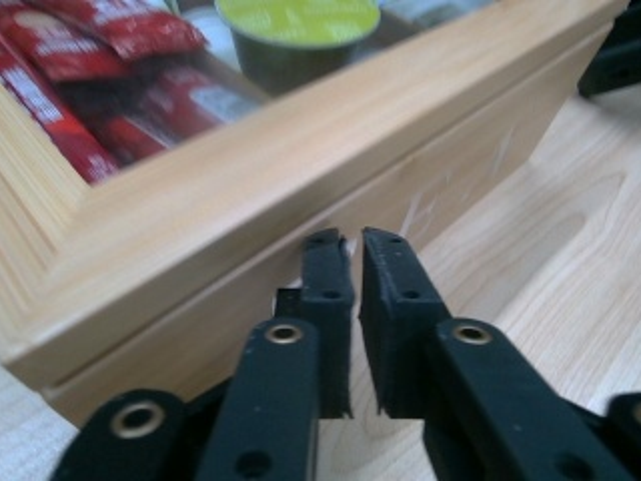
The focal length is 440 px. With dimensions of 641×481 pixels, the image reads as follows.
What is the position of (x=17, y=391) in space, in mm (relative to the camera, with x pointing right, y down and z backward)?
(-98, 49, -136)

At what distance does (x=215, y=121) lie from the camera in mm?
117

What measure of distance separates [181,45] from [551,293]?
170 mm

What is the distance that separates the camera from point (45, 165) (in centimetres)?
7.9

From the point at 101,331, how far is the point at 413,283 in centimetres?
5.4

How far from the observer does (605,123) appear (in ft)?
0.882

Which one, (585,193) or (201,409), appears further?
(585,193)

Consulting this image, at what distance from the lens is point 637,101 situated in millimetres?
289

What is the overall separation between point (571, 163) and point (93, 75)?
0.236m

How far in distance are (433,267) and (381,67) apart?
3.84 inches

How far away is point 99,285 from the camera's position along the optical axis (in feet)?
0.219

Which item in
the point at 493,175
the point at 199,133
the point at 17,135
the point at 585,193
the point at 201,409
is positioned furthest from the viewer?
the point at 585,193

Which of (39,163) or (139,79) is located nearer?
(39,163)

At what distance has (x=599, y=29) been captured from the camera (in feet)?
0.563

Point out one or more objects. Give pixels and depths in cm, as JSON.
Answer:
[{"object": "red sachets", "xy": [73, 61], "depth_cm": 11.6}]

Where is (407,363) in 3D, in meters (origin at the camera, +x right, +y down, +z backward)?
(0.015, 0.022, -0.076)

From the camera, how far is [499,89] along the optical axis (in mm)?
133

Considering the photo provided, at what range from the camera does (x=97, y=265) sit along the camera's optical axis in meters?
0.069
